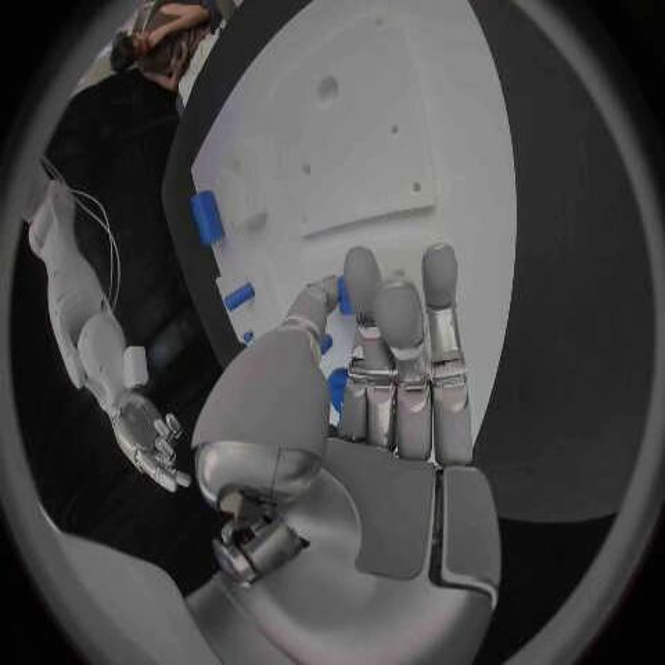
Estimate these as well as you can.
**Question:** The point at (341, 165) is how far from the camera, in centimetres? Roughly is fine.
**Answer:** Maybe 11 cm.

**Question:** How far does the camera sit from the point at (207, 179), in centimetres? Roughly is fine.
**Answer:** Roughly 21 cm.

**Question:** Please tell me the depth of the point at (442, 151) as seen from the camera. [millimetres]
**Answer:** Somewhere near 80 mm.

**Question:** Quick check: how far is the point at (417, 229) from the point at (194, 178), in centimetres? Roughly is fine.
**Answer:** Straight line: 35 cm.

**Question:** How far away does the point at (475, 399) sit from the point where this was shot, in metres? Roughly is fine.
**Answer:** Close to 0.13 m.

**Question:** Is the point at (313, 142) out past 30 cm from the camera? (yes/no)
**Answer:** No

